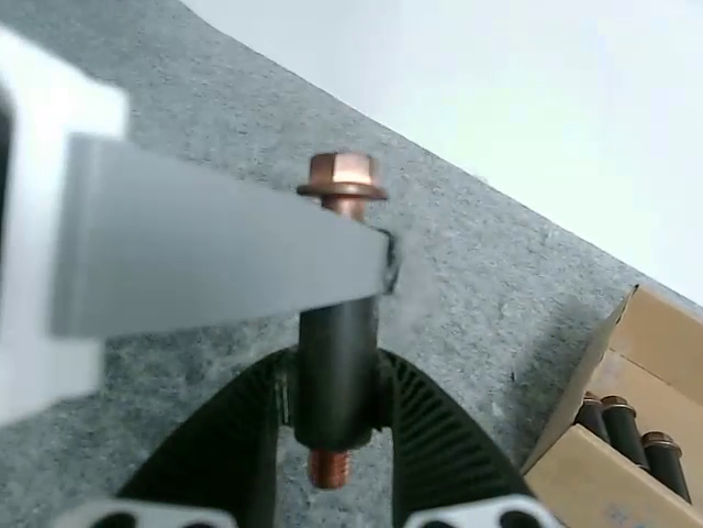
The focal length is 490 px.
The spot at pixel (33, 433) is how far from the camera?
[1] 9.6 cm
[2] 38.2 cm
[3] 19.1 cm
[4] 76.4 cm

[3] 19.1 cm

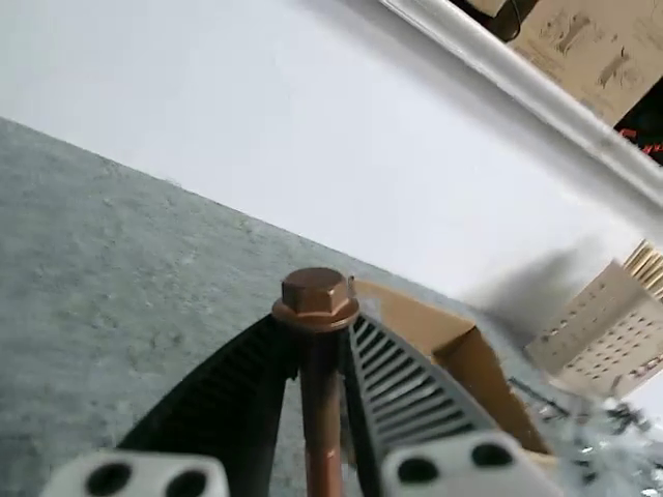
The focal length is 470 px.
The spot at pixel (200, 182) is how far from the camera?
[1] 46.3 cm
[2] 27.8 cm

[1] 46.3 cm

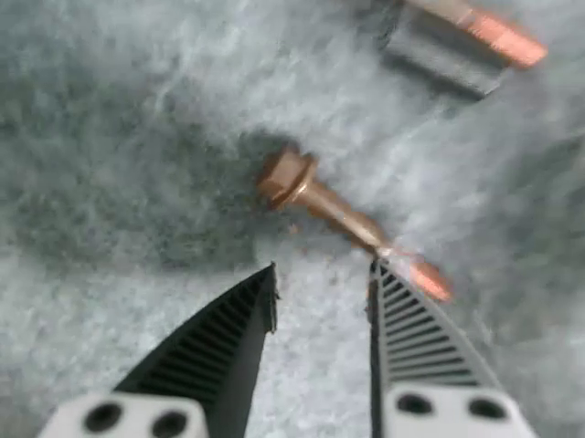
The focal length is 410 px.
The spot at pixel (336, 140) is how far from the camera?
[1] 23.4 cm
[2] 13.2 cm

[2] 13.2 cm

